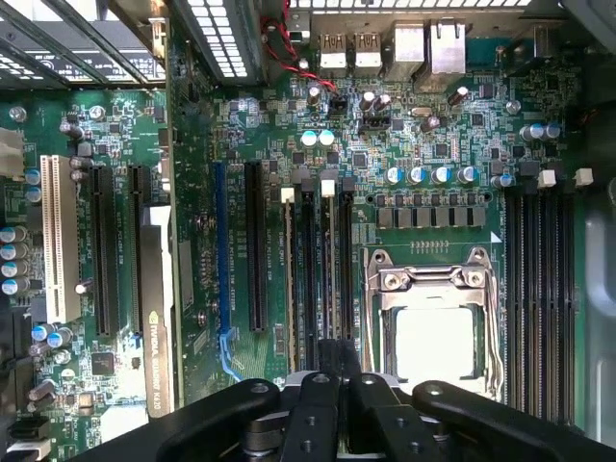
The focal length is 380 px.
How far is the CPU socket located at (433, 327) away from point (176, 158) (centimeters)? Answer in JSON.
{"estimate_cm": 16}
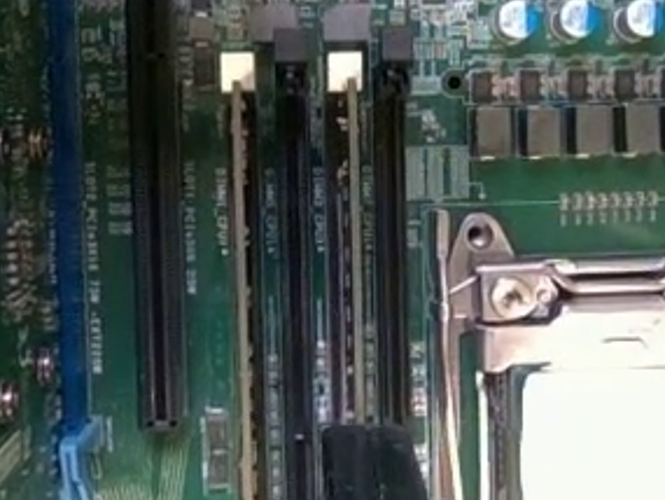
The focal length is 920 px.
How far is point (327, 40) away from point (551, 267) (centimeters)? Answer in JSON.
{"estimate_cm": 7}
